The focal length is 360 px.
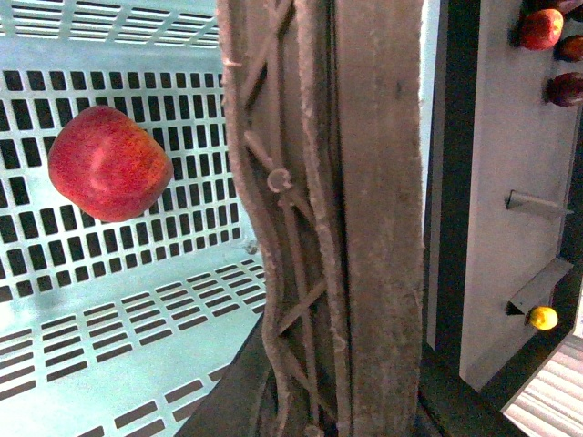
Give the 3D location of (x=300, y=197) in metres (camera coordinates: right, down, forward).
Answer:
(0.002, -0.005, 0.071)

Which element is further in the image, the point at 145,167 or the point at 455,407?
the point at 145,167

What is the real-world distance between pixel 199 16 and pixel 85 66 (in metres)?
0.10

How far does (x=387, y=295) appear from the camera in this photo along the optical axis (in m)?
0.07

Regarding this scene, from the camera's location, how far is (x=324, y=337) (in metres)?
0.07

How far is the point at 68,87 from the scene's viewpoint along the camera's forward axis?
26.5 cm

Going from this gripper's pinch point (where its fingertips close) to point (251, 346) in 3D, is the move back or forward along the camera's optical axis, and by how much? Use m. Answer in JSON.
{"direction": "back", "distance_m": 0.026}

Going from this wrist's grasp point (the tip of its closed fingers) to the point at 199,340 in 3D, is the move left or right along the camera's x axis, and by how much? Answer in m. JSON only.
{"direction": "left", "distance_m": 0.075}

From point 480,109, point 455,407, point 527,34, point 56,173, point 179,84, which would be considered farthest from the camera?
point 527,34

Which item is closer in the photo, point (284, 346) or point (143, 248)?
point (284, 346)

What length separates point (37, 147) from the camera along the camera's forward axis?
0.852 ft

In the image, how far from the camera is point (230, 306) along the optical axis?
0.974 ft

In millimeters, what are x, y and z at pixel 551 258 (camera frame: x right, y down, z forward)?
(840, 113, 1162)

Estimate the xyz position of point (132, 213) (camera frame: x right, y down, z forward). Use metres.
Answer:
(-0.117, -0.007, 0.267)

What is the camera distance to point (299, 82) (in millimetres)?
67

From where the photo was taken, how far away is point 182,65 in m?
0.30

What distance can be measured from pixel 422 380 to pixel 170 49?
30.2 centimetres

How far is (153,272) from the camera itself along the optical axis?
0.33 m

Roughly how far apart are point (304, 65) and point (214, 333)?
0.24 metres

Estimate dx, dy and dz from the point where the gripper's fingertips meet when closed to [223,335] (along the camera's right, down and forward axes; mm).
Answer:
(-58, 61, 163)

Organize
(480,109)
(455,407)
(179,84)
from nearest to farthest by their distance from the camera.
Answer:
(455,407) < (179,84) < (480,109)

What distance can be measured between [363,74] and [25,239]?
0.965 feet

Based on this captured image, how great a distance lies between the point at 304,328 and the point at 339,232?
2.0 centimetres

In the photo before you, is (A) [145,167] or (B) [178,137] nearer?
(A) [145,167]

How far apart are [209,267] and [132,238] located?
7.6cm

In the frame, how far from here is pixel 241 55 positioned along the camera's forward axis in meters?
0.07

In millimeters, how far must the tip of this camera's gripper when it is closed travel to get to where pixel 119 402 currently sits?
183
